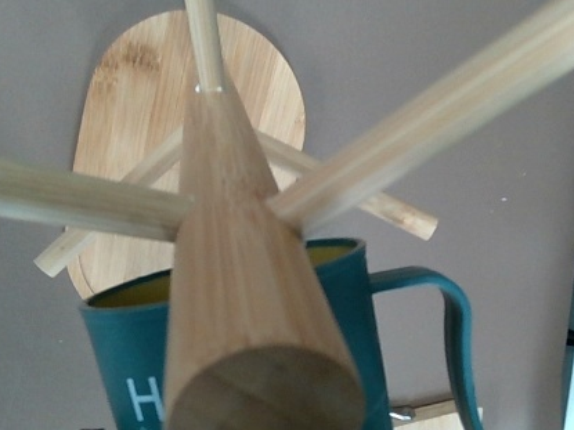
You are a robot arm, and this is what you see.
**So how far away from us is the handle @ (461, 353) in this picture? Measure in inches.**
Its depth is about 6.9 inches.

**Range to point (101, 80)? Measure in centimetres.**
It's roughly 31.1 centimetres from the lens.

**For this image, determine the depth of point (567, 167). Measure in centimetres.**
Roughly 39.3 centimetres.

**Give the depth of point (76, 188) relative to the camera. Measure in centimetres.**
9.2 centimetres or so.

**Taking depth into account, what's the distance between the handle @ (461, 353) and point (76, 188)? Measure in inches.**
approx 5.3 inches

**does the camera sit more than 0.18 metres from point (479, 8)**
Yes.

